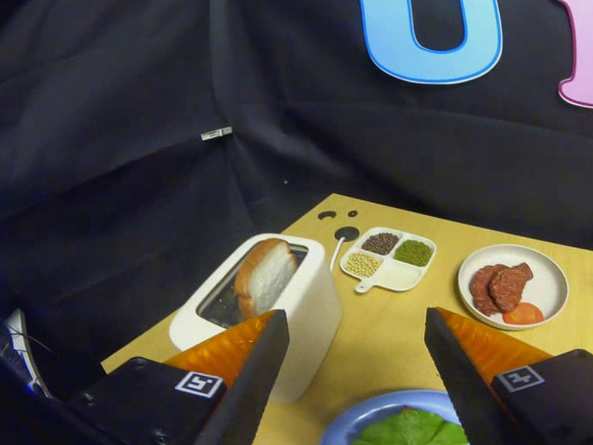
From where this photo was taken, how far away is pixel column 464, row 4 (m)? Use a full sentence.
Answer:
Measured from the camera, pixel column 464, row 4 is 0.29 m away.
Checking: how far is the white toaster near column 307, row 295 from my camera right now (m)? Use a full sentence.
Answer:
The camera is separated from the white toaster near column 307, row 295 by 0.29 m.
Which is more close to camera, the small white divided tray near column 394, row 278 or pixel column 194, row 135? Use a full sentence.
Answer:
When the small white divided tray near column 394, row 278 and pixel column 194, row 135 are compared by distance to the camera, the closer is the small white divided tray near column 394, row 278.
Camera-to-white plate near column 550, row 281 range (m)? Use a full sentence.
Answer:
The white plate near column 550, row 281 is at a depth of 0.33 m.
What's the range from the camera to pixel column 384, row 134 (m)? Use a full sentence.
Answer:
The camera is separated from pixel column 384, row 134 by 0.60 m.
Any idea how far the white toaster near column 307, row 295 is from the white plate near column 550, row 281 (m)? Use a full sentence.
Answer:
The straight-line distance between the white toaster near column 307, row 295 and the white plate near column 550, row 281 is 0.42 m.
